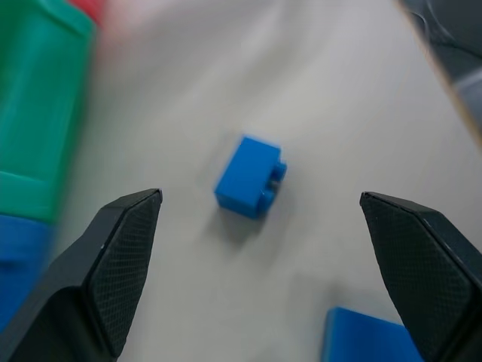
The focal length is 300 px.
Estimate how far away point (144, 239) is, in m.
0.084
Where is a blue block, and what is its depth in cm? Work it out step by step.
Position in the image: (246, 188)
Edges: (236, 212), (266, 143)
Span in pixels = √((266 − 236)² + (212 − 143)²) = 75 px
Actual span ≈ 3.5 cm
Depth = focal length × actual span / span in pixels = 300 × 3.5 / 75 = 14.0 cm
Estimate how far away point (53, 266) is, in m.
0.060
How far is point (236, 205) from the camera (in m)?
0.136
